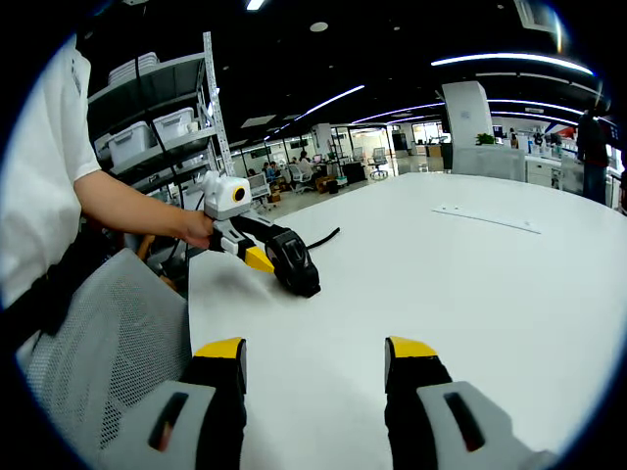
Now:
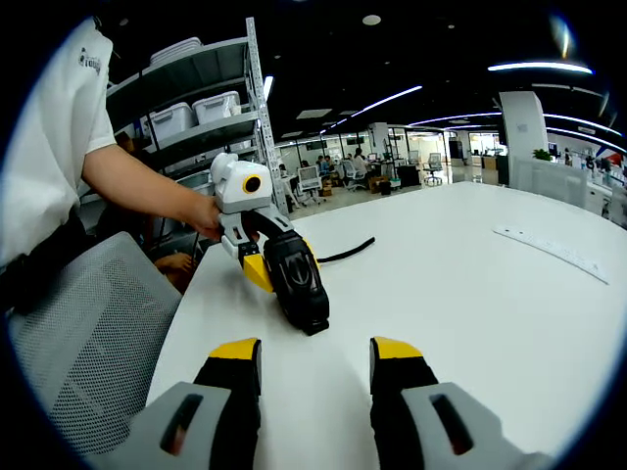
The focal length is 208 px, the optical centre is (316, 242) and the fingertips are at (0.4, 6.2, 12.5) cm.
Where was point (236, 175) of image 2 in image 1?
[226, 188]
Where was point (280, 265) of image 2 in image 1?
[282, 249]
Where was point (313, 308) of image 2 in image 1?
[308, 278]
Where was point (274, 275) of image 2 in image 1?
[277, 261]
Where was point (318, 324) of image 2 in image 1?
[313, 288]
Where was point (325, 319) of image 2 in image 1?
[317, 284]
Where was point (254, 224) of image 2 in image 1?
[240, 227]
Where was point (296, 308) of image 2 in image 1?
[296, 280]
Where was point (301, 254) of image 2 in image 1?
[295, 240]
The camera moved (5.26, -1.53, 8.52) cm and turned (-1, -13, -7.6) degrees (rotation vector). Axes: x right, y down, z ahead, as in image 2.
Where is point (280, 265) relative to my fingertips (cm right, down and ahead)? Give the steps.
Same point in image 1: (282, 249)
Lens distortion: small
Corrected for the turn = (282, 249) rotated by (1, 13, 7.6) degrees = (329, 244)
Shift in x = 329 - 280 = 49 px
Pixels from centre = 329 - 316 = 13 px
Depth = (focal length × move right - pixels from centre × move ahead) / shift = (208 × 5.26 - 13 × 8.52) / 49 = (1094.08 - 110.76) / 49 = 983.32 / 49 = 20.1 cm
Right of the camera = (x - centre x) × depth / focal length = (280 - 316) × 20.1 / 208 = -3.5 cm
Down from the camera = (y - centre y) × depth / focal length = (265 - 242) × 20.1 / 208 = 2.2 cm
Offset = (right, down, depth) - fingertips = (-3.5, 2.2, 20.1) - (0.4, 6.2, 12.5) = (-3.9, -4.0, 7.6) cm
Between the fingers? no
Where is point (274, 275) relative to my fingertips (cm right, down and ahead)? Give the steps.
Same point in image 1: (277, 261)
Lens distortion: small
Corrected for the turn = (277, 261) rotated by (1, 13, 7.6) degrees = (323, 255)
Shift in x = 323 - 274 = 49 px
Pixels from centre = 323 - 316 = 7 px
Depth = (focal length × move right - pixels from centre × move ahead) / shift = (208 × 5.26 - 7 × 8.52) / 49 = (1094.08 - 59.64) / 49 = 1034.44 / 49 = 21.1 cm
Right of the camera = (x - centre x) × depth / focal length = (274 - 316) × 21.1 / 208 = -4.3 cm
Down from the camera = (y - centre y) × depth / focal length = (275 - 242) × 21.1 / 208 = 3.3 cm
Offset = (right, down, depth) - fingertips = (-4.3, 3.3, 21.1) - (0.4, 6.2, 12.5) = (-4.7, -2.9, 8.6) cm
Between the fingers? no
